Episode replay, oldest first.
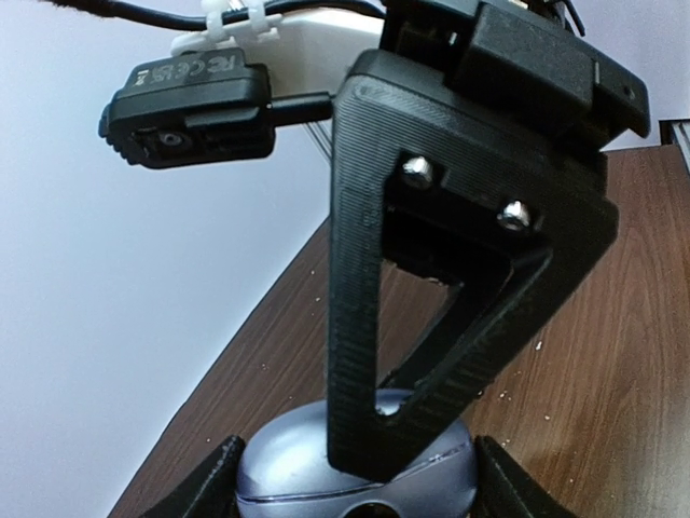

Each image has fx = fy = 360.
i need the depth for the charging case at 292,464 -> 2.8 in
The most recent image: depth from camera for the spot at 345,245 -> 2.6 in
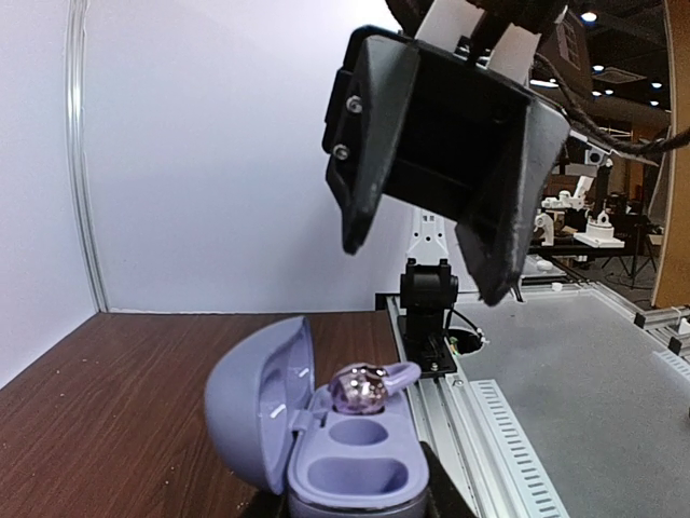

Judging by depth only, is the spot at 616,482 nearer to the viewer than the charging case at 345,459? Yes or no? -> no
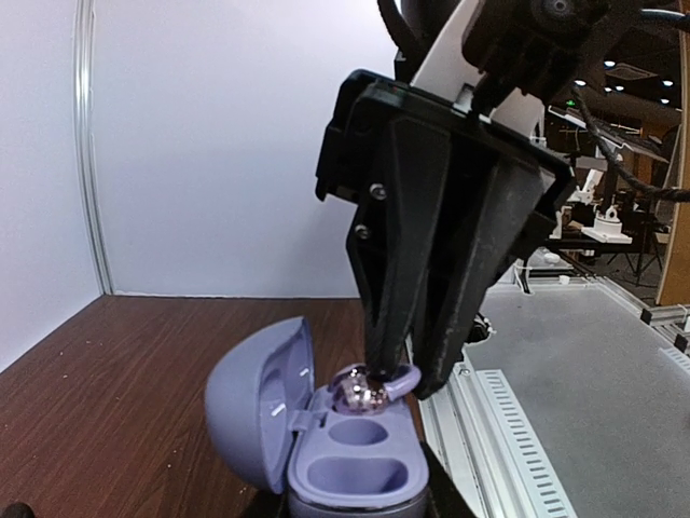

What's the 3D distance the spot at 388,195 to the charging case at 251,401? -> 2.7 in
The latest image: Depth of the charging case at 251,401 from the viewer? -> 2.2 in
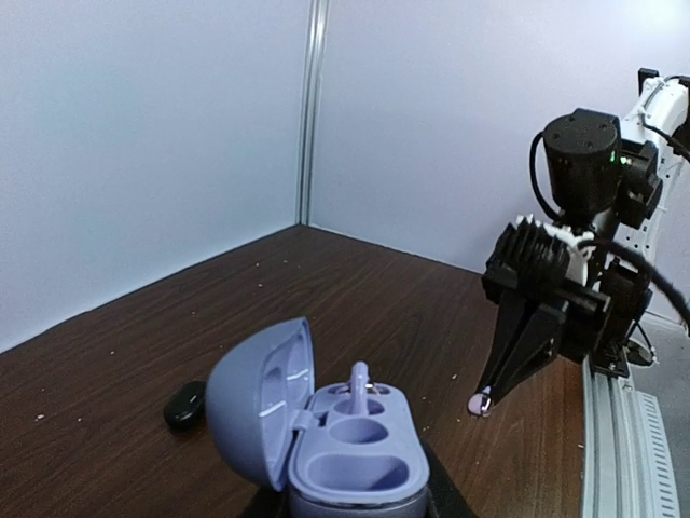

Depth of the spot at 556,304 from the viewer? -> 8.5 in
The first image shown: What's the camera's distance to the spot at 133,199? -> 21.3 in
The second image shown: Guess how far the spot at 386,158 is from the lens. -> 3.6 in
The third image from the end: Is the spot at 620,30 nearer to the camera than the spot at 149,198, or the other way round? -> the spot at 149,198
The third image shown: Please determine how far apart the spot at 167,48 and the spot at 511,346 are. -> 35.7 in
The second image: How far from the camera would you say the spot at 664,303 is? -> 89.4 in
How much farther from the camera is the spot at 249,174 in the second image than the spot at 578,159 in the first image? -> 25.6 in
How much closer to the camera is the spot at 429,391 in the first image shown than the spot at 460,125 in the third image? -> 1.8 in
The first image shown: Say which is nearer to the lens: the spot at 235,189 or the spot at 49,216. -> the spot at 49,216
